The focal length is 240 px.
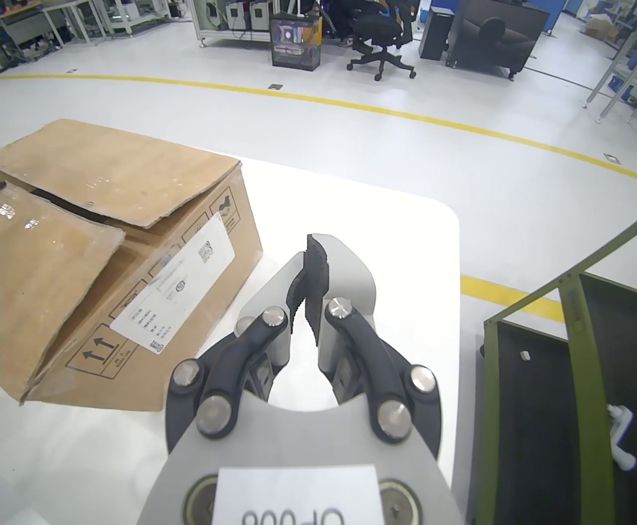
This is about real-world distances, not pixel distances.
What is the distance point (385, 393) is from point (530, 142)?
2445 millimetres

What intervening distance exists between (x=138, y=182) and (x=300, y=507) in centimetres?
26.3

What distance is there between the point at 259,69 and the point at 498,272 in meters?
2.71

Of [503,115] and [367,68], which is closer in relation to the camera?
[503,115]

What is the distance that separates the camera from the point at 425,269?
351 mm

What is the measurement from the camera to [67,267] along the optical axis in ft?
0.52

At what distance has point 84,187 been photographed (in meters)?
0.22

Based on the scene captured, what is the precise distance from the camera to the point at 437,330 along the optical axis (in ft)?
0.98

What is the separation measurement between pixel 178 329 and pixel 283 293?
0.622 feet

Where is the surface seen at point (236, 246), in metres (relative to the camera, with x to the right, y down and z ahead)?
(-0.087, -0.008, 0.287)

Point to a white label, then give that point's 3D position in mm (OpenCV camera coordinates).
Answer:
[172,287], at (-120, 31, 210)

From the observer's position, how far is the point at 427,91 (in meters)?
2.09

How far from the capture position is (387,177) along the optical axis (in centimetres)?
141.7

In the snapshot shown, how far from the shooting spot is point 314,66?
7.648 ft

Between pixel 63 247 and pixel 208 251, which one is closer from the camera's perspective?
pixel 63 247

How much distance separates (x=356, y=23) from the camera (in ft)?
6.93

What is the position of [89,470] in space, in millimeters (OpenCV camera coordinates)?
(-227, 227, 220)

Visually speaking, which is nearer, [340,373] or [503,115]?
[340,373]
